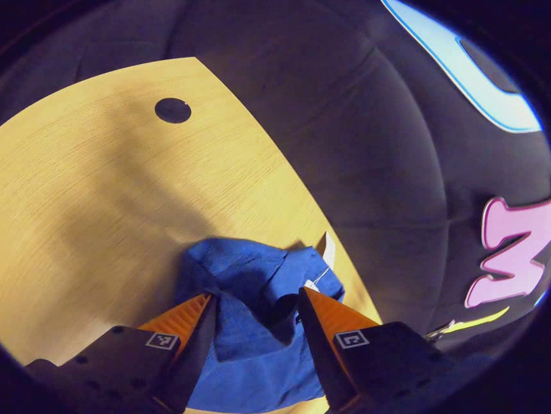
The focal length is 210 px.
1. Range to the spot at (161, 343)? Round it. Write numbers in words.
Six centimetres
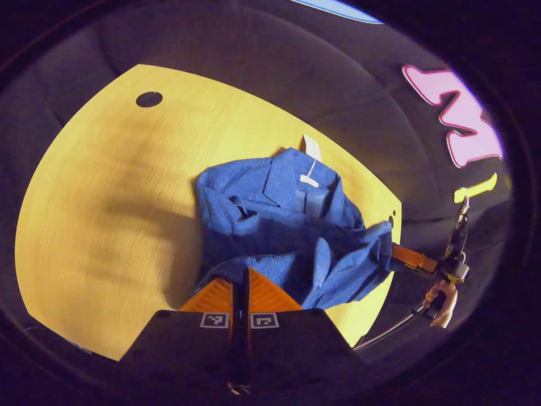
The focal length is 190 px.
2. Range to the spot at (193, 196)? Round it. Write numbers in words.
Twenty-seven centimetres
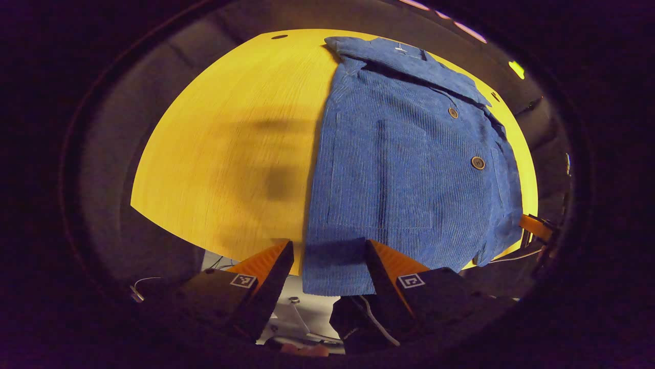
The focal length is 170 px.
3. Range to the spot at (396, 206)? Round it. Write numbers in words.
Fifteen centimetres
